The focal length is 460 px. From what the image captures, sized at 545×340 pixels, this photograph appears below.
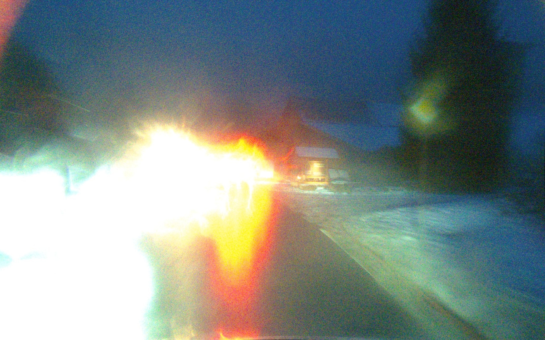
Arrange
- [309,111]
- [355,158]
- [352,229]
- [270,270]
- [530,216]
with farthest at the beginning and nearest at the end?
[309,111], [355,158], [530,216], [352,229], [270,270]

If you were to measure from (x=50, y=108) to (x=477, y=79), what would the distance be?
100 ft

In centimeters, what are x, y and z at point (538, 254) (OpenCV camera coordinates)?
(524, 168, 918)

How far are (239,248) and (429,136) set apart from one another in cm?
2024

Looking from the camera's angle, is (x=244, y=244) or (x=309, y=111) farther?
(x=309, y=111)

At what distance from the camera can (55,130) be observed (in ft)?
122

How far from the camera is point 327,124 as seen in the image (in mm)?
44955

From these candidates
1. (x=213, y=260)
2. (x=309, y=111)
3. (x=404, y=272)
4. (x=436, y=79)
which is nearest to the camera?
(x=404, y=272)

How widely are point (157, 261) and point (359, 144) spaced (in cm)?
2879

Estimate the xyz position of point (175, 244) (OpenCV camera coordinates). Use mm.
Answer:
(-1964, 1431, 8854)

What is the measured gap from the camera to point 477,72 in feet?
83.1

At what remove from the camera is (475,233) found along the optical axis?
12368mm

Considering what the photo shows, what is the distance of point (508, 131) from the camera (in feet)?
85.7

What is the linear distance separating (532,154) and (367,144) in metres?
15.8

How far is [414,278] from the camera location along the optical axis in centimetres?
593

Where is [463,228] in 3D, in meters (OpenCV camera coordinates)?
(5.41, 1.69, 13.29)

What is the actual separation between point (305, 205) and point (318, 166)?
1447cm

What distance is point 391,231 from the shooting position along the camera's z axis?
9954 mm

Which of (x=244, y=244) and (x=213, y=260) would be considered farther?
(x=244, y=244)

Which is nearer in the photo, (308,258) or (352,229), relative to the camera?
(308,258)

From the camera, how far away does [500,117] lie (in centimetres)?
2725

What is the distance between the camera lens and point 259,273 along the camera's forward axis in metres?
6.62

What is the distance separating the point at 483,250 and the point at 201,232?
19.6ft
